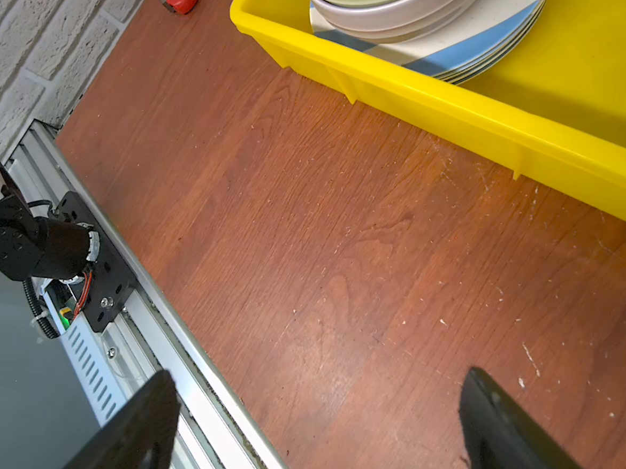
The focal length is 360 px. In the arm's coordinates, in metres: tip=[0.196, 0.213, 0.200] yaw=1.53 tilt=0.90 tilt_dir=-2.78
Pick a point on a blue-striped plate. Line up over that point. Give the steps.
Blue-striped plate: pixel (464, 47)
Spot straight below the gripper: (432, 342)
Offset right in the picture ~ 0.050 m
Offset up in the picture ~ 0.191 m
Picture right, in the arm's axes = (cos(yaw), sin(yaw)) = (cos(1.53), sin(1.53)) = (0.041, 0.999)
Picture up, in the arm's axes = (-sin(yaw), cos(yaw)) = (-0.999, 0.041)
Move = offset right * picture right + offset up * picture up = 0.050 * (0.041, 0.999) + 0.191 * (-0.999, 0.041) = (-0.189, 0.058) m
Target = tip + move = (0.196, 0.213) + (-0.189, 0.058) = (0.007, 0.271) m
Length of the move = sqrt((-0.189)**2 + 0.058**2) = 0.198 m
Lined up already (within 0.02 m)? 0.198 >= 0.02, so no
